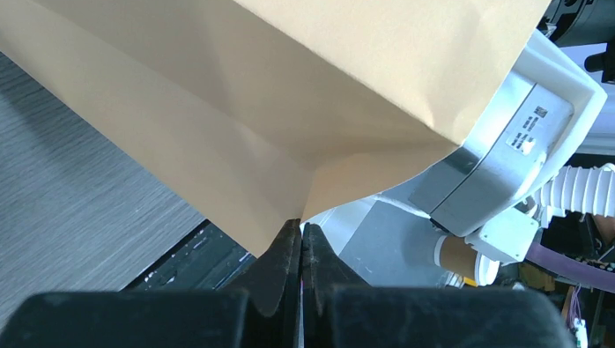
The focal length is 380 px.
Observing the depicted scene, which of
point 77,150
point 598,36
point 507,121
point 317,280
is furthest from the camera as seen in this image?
point 77,150

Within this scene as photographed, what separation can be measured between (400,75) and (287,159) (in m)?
0.05

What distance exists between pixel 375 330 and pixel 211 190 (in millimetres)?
148

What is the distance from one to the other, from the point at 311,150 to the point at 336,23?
4.4cm

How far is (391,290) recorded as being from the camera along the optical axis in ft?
0.11

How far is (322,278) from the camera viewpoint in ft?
0.28

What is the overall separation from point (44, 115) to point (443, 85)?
260 millimetres

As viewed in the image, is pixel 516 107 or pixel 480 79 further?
pixel 516 107

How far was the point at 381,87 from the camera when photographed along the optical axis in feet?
0.33

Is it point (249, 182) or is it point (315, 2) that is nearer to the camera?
point (315, 2)

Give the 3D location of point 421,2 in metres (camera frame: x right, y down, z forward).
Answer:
(0.030, -0.046, 0.102)

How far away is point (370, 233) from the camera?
0.57m

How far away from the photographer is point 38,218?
0.838ft

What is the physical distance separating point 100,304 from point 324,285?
0.05m

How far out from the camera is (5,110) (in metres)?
0.24

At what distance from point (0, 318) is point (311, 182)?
0.25 metres

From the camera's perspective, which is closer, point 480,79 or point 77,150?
point 480,79

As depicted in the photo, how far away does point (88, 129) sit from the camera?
10.72 inches

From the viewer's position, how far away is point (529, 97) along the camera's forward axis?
12.6 centimetres

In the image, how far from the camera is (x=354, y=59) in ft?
0.33

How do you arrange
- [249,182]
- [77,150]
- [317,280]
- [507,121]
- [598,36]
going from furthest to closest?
1. [77,150]
2. [598,36]
3. [249,182]
4. [507,121]
5. [317,280]

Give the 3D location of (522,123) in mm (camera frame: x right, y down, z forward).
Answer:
(69, -16, 121)

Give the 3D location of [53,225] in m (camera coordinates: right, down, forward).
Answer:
(-0.177, 0.036, 0.262)
